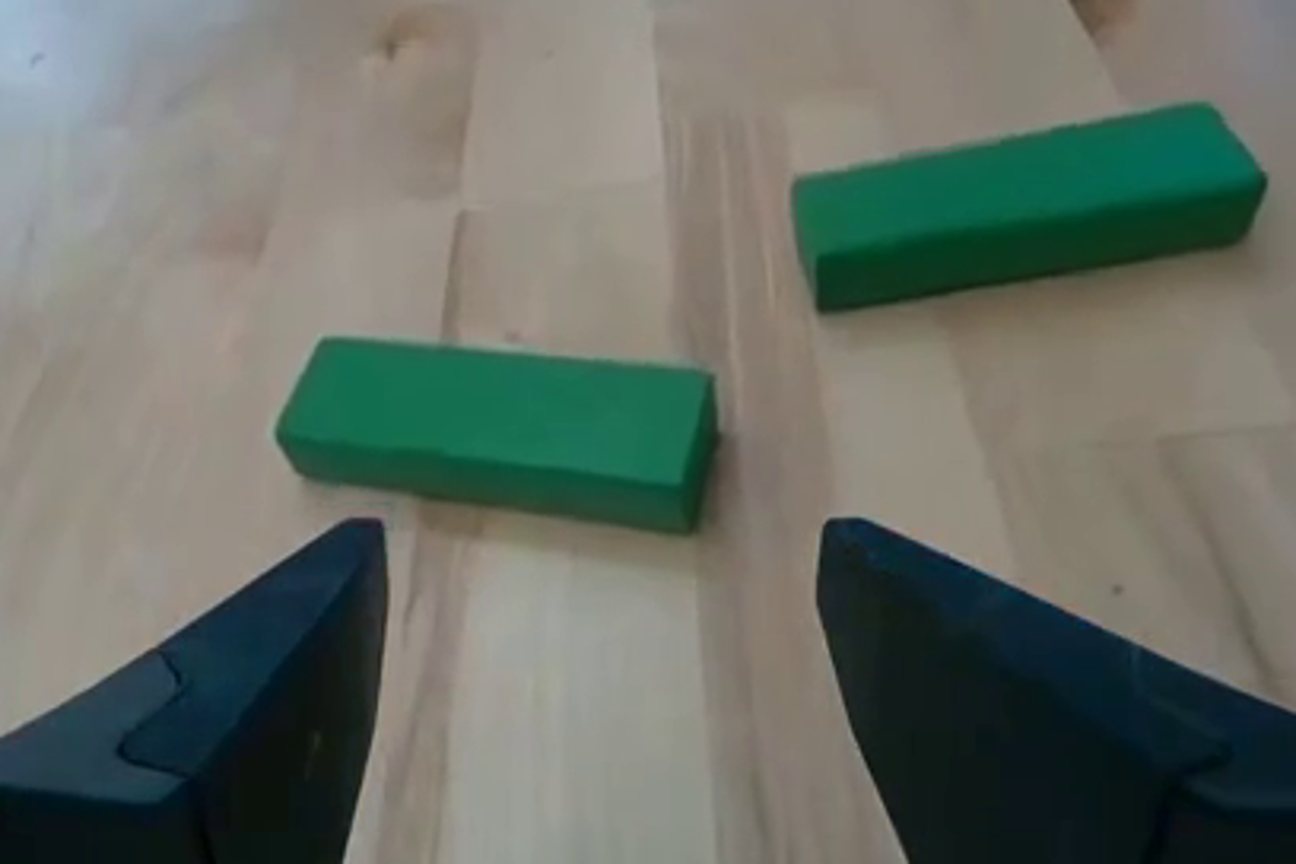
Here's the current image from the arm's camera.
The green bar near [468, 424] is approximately 2.6 centimetres in width.
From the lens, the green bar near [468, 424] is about 17.5 centimetres away.
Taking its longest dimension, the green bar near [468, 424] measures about 7.6 centimetres.
